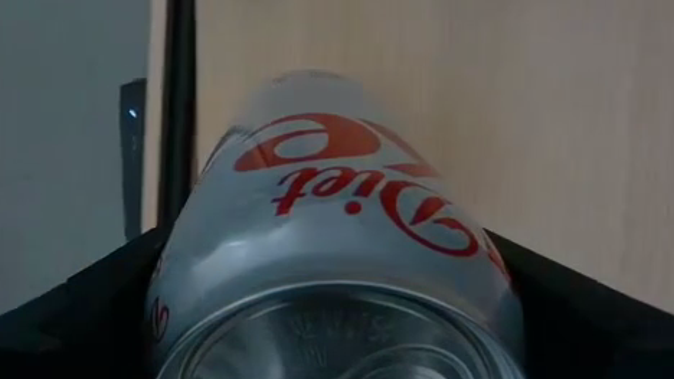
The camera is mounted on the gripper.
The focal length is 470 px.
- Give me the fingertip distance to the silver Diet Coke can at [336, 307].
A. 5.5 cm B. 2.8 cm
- A
